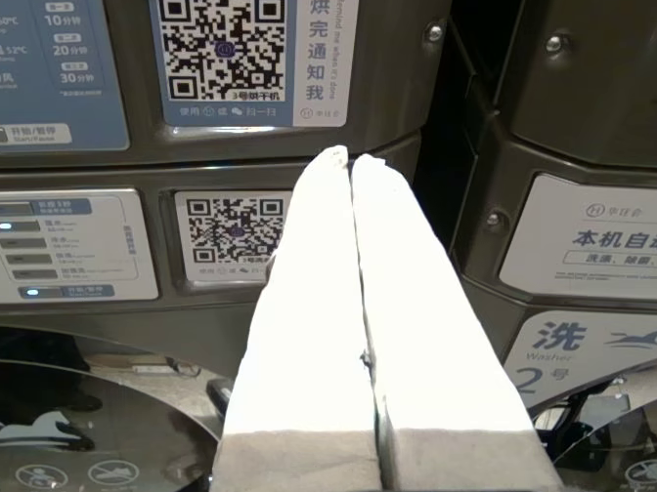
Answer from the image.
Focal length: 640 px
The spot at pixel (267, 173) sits thirty-eight centimetres from the camera.
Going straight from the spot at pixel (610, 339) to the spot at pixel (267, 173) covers thirty-one centimetres.
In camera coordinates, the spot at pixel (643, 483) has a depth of seventy-six centimetres.
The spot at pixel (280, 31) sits thirty-one centimetres from the camera.
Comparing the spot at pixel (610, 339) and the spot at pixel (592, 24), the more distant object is the spot at pixel (610, 339).
